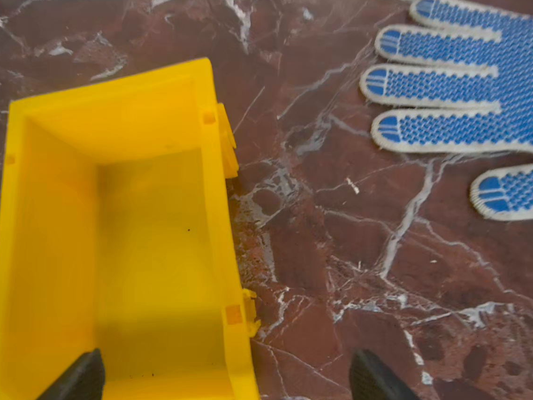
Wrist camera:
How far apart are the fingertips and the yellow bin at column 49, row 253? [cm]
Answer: 14.1 cm
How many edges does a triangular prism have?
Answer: Nine edges
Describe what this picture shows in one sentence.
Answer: An empty yellow plastic bin sits on a reddish-brown marbled surface beside a blue and white textured glove, with dark gripper tips at the bottom edge.
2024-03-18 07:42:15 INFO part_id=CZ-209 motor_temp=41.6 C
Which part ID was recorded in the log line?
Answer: CZ-209
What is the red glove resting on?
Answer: The glove is blue and white, not red, and it rests on a reddish-brown marbled surface.
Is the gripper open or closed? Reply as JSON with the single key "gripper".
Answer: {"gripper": "open"}
